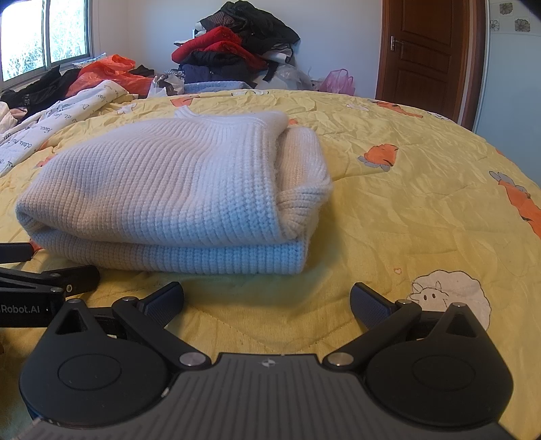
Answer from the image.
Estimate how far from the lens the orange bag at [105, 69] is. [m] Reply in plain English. The orange bag at [105, 69] is at a depth of 0.742 m.
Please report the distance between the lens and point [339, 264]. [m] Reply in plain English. The range from the camera to point [339, 264] is 0.162 m.
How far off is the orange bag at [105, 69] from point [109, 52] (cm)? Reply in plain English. The segment joining point [109, 52] and the orange bag at [105, 69] has a length of 181.9 cm.
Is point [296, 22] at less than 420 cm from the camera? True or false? True.
